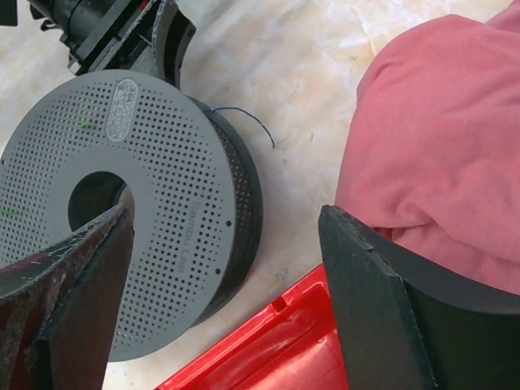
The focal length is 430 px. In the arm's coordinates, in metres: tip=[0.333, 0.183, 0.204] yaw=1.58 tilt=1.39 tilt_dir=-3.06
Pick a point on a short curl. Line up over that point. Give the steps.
Short curl: pixel (258, 121)
Where the gripper would land: (299, 281)
Error right in the image ≈ -0.044 m
Error up in the image ≈ 0.161 m
Image right, in the arm's axes = (cos(yaw), sin(yaw)) = (cos(1.58), sin(1.58)) = (-0.009, 1.000)
Image up, in the arm's axes = (-sin(yaw), cos(yaw)) = (-1.000, -0.009)
Move = error right × image right + error up × image up = -0.044 × (-0.009, 1.000) + 0.161 × (-1.000, -0.009) = (-0.161, -0.045) m
New position = tip + move = (0.333, 0.183) + (-0.161, -0.045) = (0.172, 0.138) m
Length of the move = √((-0.161)² + (-0.045)²) = 0.167 m
Lined up before the move (within 0.02 m)? 0.167 ≥ 0.02, so no
